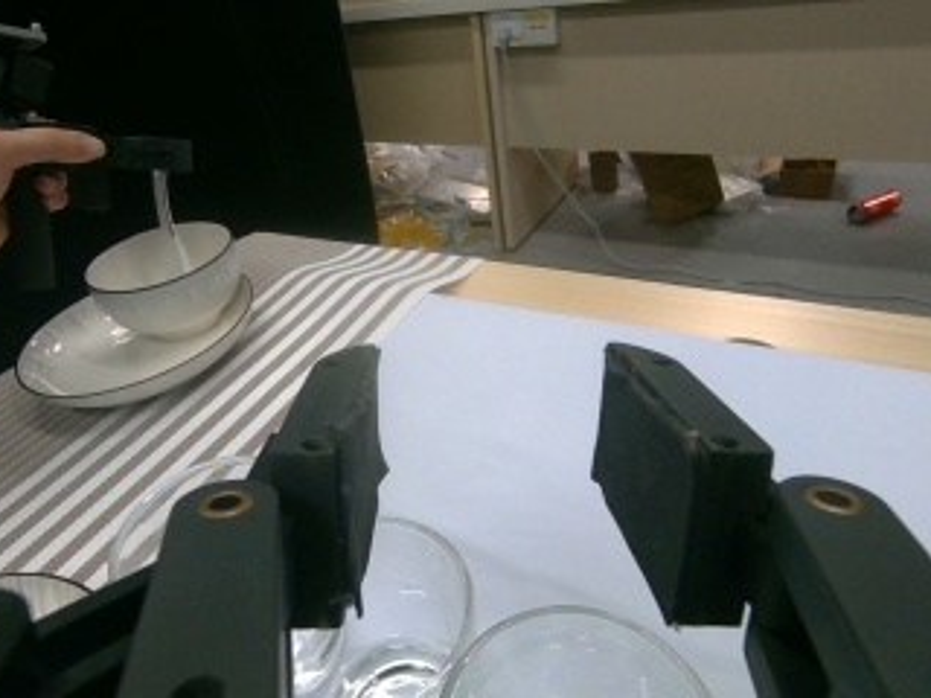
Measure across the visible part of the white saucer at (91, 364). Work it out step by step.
Actual span ≈ 17.3 cm
Edge pixels: (20, 362), (242, 333)
Span in the image = √((242 - 20)² + (362 - 333)²) = 224 px
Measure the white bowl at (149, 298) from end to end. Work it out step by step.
Actual span ≈ 10.3 cm
Edge pixels: (94, 296), (237, 270)
Span in the image = √((237 - 94)² + (296 - 270)²) = 145 px
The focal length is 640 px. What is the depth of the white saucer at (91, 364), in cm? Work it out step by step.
Distance = focal length × actual span / span in the image = 640 × 17.3 / 224 = 49.4 cm
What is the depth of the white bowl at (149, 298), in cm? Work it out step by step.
Distance = focal length × actual span / span in the image = 640 × 10.3 / 145 = 45.5 cm
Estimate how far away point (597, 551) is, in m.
0.299
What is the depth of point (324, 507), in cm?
7.3
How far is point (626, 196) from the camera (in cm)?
220.5
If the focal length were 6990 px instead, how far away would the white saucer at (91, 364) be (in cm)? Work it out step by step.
Distance = focal length × actual span / span in the image = 6990 × 17.3 / 224 = 539.9 cm
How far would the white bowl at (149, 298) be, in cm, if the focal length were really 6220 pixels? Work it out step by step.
Distance = focal length × actual span / span in the image = 6220 × 10.3 / 145 = 441.8 cm
